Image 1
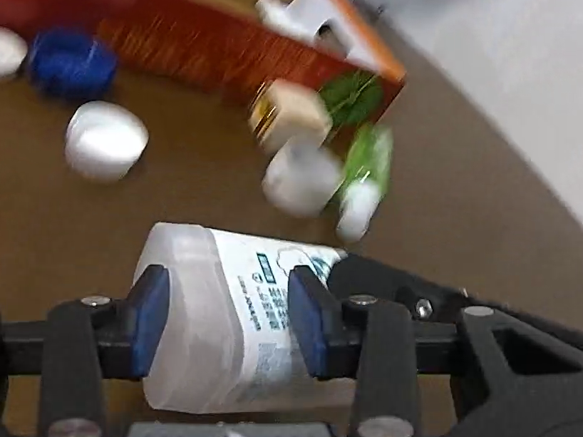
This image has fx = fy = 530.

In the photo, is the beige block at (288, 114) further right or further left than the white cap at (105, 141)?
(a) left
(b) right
b

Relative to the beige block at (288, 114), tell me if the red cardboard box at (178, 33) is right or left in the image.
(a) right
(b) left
b

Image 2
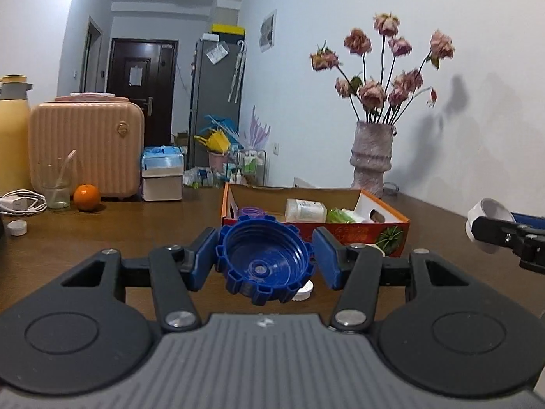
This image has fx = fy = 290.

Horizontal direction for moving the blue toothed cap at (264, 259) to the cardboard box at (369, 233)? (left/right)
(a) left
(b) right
b

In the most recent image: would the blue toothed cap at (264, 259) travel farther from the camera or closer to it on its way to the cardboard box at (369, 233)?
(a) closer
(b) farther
b

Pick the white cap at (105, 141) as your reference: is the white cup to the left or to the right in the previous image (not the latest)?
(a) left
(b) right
b

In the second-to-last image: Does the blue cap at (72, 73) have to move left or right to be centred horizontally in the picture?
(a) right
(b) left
a

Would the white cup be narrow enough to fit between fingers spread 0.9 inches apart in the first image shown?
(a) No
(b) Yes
a

